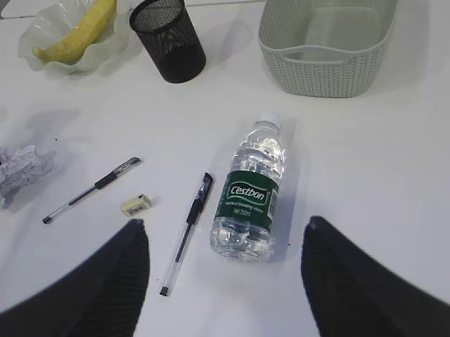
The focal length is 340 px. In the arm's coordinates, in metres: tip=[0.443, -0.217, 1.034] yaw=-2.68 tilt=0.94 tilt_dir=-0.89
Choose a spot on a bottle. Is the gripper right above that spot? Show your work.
Bottle: at (253, 190)
Spot straight below the gripper: (292, 297)
Error right in the picture ≈ -0.024 m
Error up in the picture ≈ 0.097 m
Picture right, in the arm's axes = (cos(yaw), sin(yaw)) = (cos(-2.68), sin(-2.68)) = (-0.895, -0.445)
Picture up, in the arm's axes = (-sin(yaw), cos(yaw)) = (0.445, -0.895)
Move = error right * picture right + error up * picture up = -0.024 * (-0.895, -0.445) + 0.097 * (0.445, -0.895) = (0.065, -0.076) m
New position = tip + move = (0.443, -0.217) + (0.065, -0.076) = (0.508, -0.293) m
Distance to move = sqrt(0.065^2 + (-0.076)^2) = 0.100 m
Lined up (within 0.02 m)? 0.100 >= 0.02, so no
